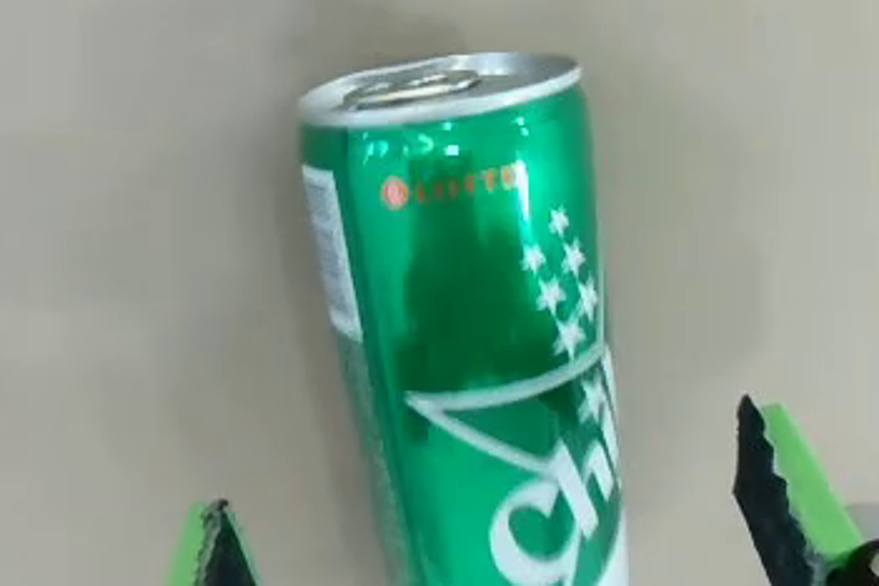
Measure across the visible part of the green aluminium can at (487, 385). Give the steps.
Actual size: about 4.7 cm
Edge pixels: (352, 399), (612, 374)
Apparent size = sqrt((612 - 352)^2 + (399 - 374)^2) = 261 px
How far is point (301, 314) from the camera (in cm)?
19.4
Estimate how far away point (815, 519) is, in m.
0.104
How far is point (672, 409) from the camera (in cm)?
21.7
